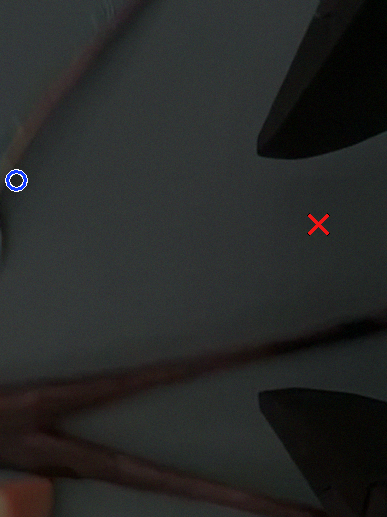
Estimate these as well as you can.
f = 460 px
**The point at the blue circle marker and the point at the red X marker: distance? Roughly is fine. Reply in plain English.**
Close to 94 millimetres.

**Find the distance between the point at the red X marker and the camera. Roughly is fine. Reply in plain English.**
127 millimetres, roughly.

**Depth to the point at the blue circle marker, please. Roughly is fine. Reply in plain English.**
It's roughly 151 millimetres from the lens.

